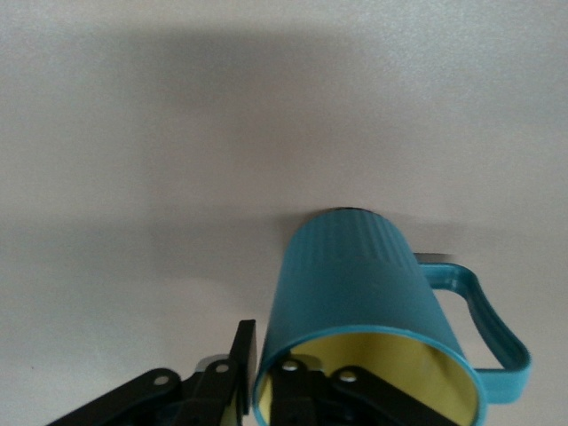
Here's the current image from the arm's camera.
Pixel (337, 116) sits 0.17m from the camera.
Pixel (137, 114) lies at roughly 0.18m from the camera.
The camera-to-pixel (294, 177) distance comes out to 0.18m.
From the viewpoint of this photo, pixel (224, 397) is 0.10m away.
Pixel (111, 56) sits 0.17m from the camera.
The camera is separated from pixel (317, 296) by 0.13m.
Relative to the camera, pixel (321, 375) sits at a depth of 0.12m.
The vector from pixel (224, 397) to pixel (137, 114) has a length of 0.14m.
